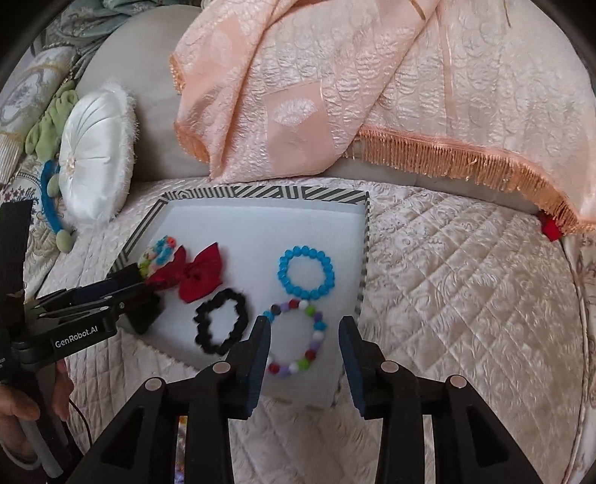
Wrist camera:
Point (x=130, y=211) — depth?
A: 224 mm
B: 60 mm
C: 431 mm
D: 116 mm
C
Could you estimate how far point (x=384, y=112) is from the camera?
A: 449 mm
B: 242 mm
B
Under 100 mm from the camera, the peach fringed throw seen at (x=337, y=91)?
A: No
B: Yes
A
